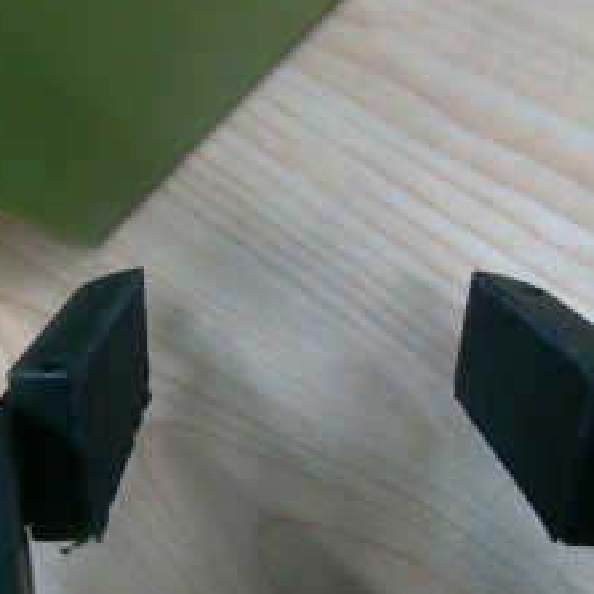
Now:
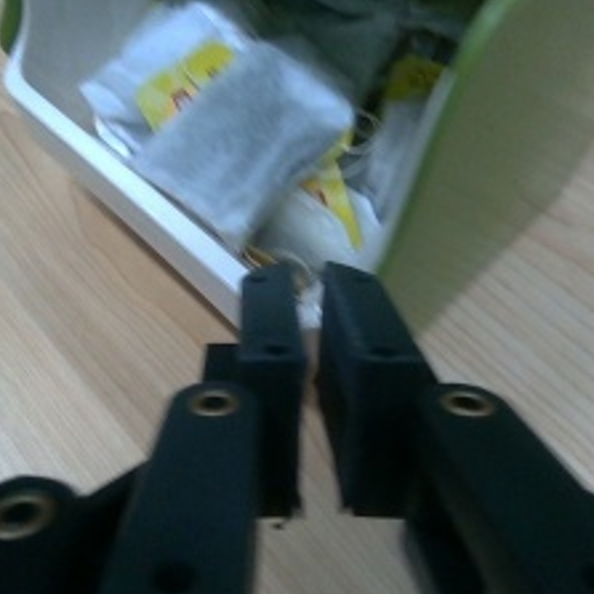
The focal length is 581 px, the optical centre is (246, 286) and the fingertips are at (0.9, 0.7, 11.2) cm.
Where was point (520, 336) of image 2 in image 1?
[297, 168]
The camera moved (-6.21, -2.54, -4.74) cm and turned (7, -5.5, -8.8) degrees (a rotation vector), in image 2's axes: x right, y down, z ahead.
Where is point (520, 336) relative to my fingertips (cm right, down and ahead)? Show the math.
Same point in image 1: (297, 168)
Lens distortion: small
Corrected for the turn = (297, 168) rotated by (-7, 5.5, 8.8) degrees = (365, 252)
Disparity in x = 365 - 520 = -155 px
Pixels from centre = 365 - 246 = 119 px
Depth = (focal length * move right - pixels from centre * move ahead) / disparity = (581 * (-6.21) - 119 * (-4.74)) / (-155) = (-3608.01 - (-564.06)) / (-155) = -3043.95 / (-155) = 19.6 cm
Right of the camera = (x - centre x) * depth / focal length = (520 - 246) * 19.6 / 581 = 9.2 cm
Down from the camera = (y - centre y) * depth / focal length = (336 - 286) * 19.6 / 581 = 1.7 cm
Offset = (right, down, depth) - fingertips = (9.2, 1.7, 19.6) - (0.9, 0.7, 11.2) = (8.3, 1.0, 8.4) cm
Would the fingertips close on that exact spot? no
